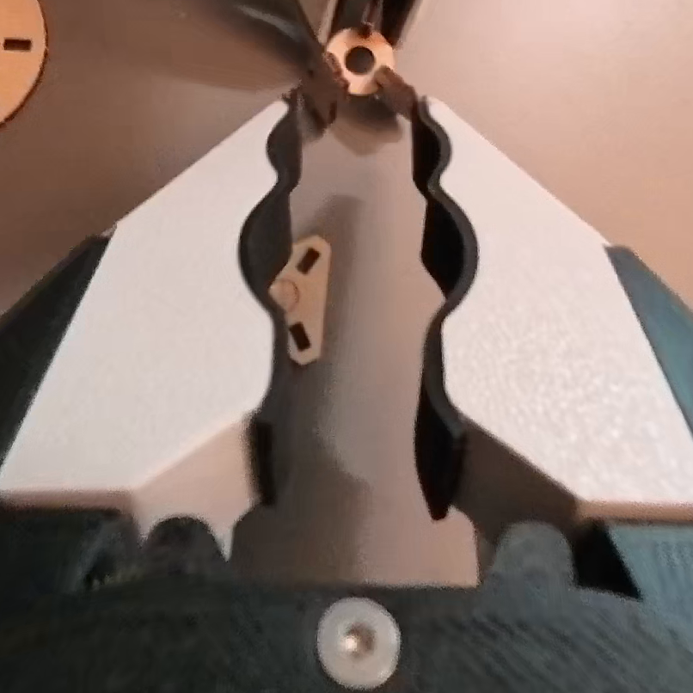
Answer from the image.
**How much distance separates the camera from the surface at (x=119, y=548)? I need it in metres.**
Along the camera's viewing axis, the surface at (x=119, y=548) is 0.070 m out.

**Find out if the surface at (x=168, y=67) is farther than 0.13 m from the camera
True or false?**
True.

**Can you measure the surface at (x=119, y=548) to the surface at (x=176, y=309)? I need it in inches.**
A straight line from the surface at (x=119, y=548) to the surface at (x=176, y=309) would be 1.1 in long.

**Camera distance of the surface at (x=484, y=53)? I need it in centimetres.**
The range from the camera to the surface at (x=484, y=53) is 17.1 cm.

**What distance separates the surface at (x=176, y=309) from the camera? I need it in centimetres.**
In this image, the depth of the surface at (x=176, y=309) is roughly 8.5 cm.

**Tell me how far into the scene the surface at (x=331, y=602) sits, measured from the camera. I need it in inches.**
From the lens, the surface at (x=331, y=602) is about 2.4 in away.

